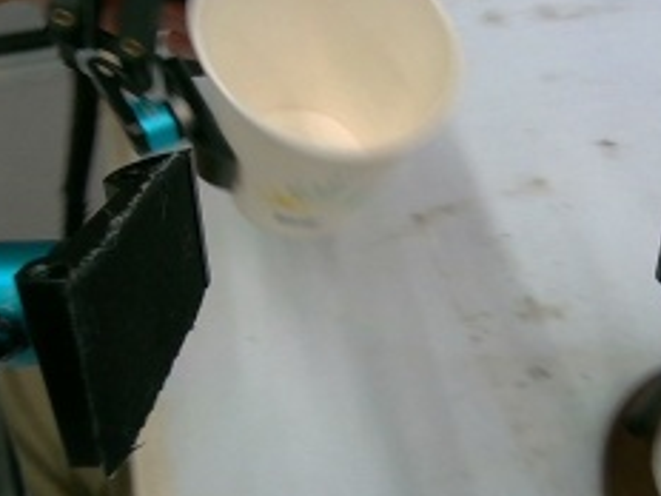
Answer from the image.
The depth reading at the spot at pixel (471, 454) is 25.3 cm.
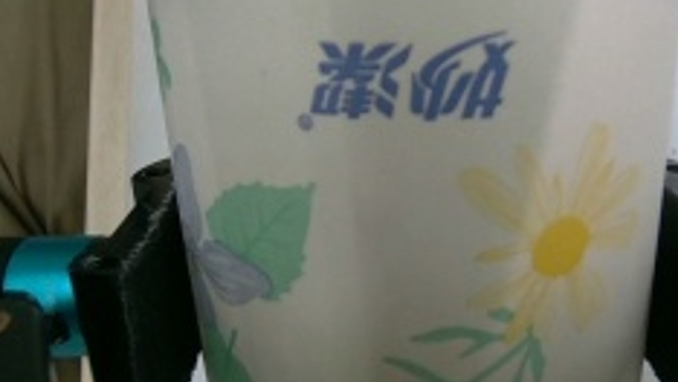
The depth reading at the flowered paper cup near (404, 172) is 6.3 cm.
